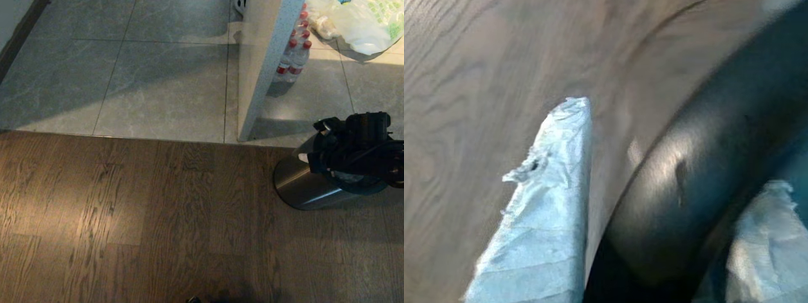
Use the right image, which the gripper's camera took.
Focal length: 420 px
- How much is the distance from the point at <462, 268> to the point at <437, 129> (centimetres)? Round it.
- About 16cm.
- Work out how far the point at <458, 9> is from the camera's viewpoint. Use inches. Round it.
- About 16in.
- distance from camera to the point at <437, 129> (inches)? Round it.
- About 18in.
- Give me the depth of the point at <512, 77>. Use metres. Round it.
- About 0.43m.
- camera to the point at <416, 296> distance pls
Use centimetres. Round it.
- About 49cm.
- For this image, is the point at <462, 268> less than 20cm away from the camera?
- No.
